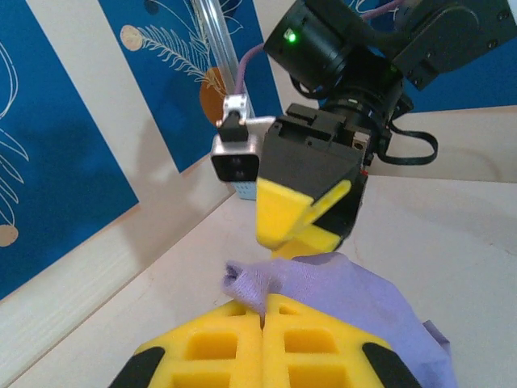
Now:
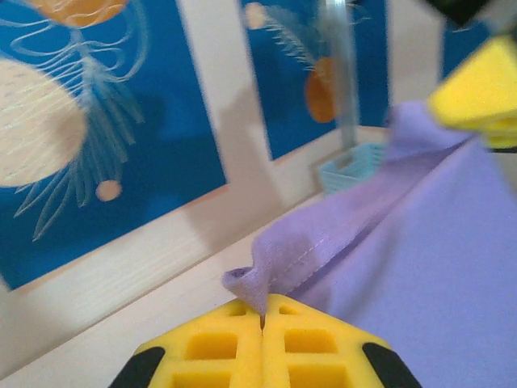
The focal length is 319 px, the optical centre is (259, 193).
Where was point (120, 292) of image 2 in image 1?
[40, 338]
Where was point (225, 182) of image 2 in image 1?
[136, 202]
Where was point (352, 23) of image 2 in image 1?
[231, 33]
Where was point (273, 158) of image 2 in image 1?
[180, 170]
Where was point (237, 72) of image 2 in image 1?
[126, 93]
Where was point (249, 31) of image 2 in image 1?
[130, 51]
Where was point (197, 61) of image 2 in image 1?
[79, 88]
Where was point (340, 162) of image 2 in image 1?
hidden
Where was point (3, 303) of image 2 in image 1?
out of view
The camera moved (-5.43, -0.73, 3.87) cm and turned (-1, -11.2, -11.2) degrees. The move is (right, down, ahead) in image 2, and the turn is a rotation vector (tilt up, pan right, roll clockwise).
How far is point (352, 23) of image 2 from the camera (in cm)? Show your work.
In image 1: (231, 33)
Lens distortion: small
Without the rotation = (231, 33) rotated by (1, 11.2, 11.2) degrees = (326, 28)
Shift in x = 326 - 352 = -26 px
Pixels from centre = 326 - 259 = 67 px
Depth = (focal length × move right - pixels from centre × move ahead) / shift = (319 × (-5.43) - 67 × 3.87) / (-26) = (-1732.17 - 259.29) / (-26) = -1991.46 / (-26) = 76.6 cm
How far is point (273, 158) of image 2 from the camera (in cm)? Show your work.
In image 1: (180, 170)
Lens distortion: small
Without the rotation = (180, 170) rotated by (1, 11.2, 11.2) degrees = (250, 157)
Shift in x = 250 - 273 = -23 px
Pixels from centre = 250 - 259 = -9 px
Depth = (focal length × move right - pixels from centre × move ahead) / shift = (319 × (-5.43) - (-9) × 3.87) / (-23) = (-1732.17 - (-34.83)) / (-23) = -1697.34 / (-23) = 73.8 cm
